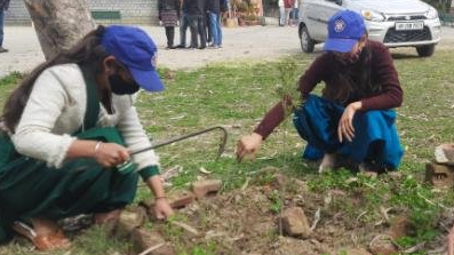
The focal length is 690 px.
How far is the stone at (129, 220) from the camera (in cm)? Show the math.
Endpoints: (114, 222), (144, 222)
Actual size ≈ 14.8 cm
Size in the image = 144 − 114 = 30 px
Depth = focal length × actual size / size in the image = 690 × 14.8 / 30 = 340.4 cm
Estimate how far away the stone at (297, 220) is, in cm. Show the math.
Endpoints: (278, 222), (310, 222)
Actual size ≈ 16.1 cm
Size in the image = 310 − 278 = 32 px
Depth = focal length × actual size / size in the image = 690 × 16.1 / 32 = 347.2 cm
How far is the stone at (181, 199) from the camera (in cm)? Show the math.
Endpoints: (170, 204), (195, 196)
Actual size ≈ 14.3 cm
Size in the image = √((195 − 170)² + (204 − 196)²) = 26 px
Depth = focal length × actual size / size in the image = 690 × 14.3 / 26 = 379.5 cm
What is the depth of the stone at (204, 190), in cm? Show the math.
Endpoints: (190, 190), (222, 184)
Actual size ≈ 18.9 cm
Size in the image = √((222 − 190)² + (190 − 184)²) = 33 px
Depth = focal length × actual size / size in the image = 690 × 18.9 / 33 = 395.2 cm
